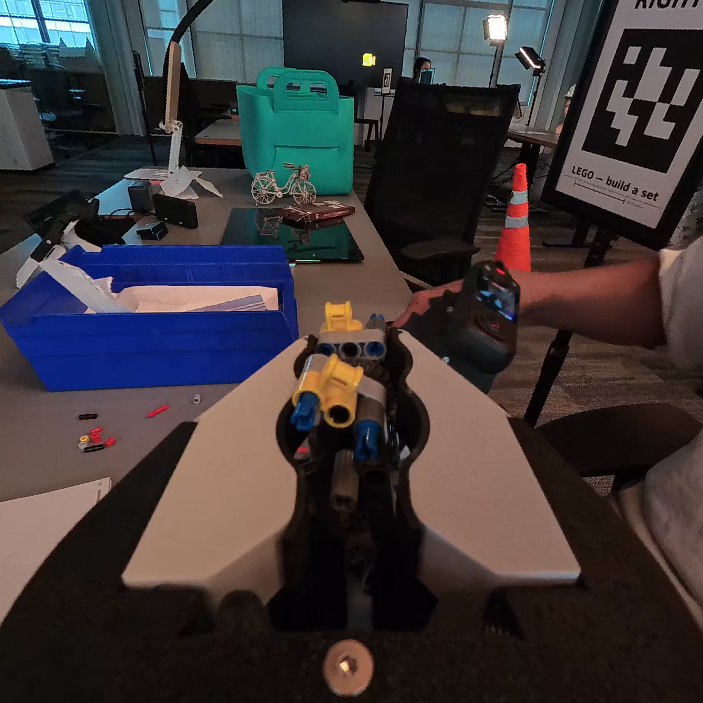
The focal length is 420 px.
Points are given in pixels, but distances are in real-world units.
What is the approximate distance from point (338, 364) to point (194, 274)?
58.0 centimetres

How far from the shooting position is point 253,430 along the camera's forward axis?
0.090 m

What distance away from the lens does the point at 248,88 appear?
4.268 feet

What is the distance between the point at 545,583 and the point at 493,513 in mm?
13

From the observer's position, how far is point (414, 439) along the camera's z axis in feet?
0.332

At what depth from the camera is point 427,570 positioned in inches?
2.77

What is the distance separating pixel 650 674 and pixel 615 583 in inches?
0.47

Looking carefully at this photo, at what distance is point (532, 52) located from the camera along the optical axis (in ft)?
13.935

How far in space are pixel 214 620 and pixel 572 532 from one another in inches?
2.31

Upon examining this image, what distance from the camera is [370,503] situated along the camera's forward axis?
108 millimetres

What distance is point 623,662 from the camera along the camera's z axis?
51 millimetres

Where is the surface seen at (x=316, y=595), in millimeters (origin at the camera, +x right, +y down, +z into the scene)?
(-18, 127, 211)

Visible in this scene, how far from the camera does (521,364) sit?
74.36 inches

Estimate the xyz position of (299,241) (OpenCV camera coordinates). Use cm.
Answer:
(-11.7, -24.2, 96.6)

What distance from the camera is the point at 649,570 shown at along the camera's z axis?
0.062 meters

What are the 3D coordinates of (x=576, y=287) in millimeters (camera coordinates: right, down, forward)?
(231, -64, 434)
